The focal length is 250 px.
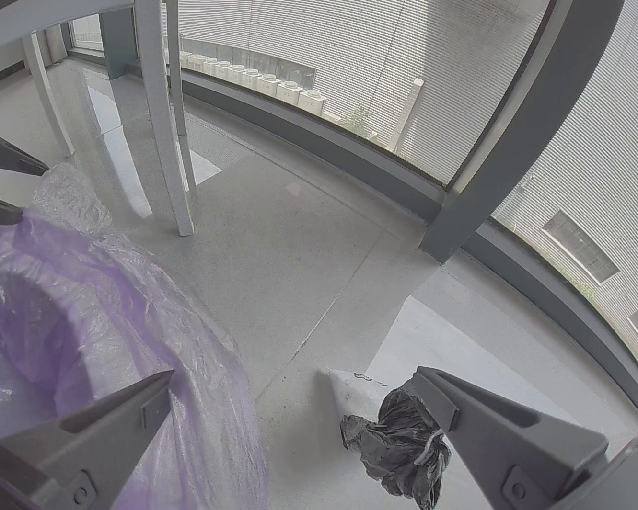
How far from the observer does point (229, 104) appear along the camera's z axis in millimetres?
639

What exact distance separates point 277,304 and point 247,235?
0.438 feet

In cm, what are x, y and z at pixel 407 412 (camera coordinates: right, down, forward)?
(8.1, 14.0, 19.4)

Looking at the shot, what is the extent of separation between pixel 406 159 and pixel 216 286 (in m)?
0.483

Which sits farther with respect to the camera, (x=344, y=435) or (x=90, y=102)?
(x=90, y=102)

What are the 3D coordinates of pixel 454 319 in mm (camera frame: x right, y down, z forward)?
(242, 114, 408)

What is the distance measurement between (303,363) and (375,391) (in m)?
0.108

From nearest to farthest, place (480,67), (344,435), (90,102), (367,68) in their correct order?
(344,435) < (480,67) < (367,68) < (90,102)

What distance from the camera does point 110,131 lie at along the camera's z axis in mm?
508

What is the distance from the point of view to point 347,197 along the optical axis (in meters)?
0.528

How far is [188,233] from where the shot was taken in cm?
37.9

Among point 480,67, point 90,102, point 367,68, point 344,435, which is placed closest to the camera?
point 344,435

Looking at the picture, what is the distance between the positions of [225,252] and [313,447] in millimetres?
314

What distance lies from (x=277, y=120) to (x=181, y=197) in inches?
15.40

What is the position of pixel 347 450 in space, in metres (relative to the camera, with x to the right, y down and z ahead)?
(0.043, 0.257, 0.276)

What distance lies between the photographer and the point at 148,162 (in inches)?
18.55

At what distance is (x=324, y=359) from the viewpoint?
340 millimetres

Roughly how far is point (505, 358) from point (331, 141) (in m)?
0.568

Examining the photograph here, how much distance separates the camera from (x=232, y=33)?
0.548 m

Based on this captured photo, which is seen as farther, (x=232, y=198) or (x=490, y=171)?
(x=232, y=198)

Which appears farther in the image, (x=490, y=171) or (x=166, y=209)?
(x=166, y=209)

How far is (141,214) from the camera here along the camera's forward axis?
38.5cm

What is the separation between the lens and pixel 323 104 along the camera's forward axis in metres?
0.584
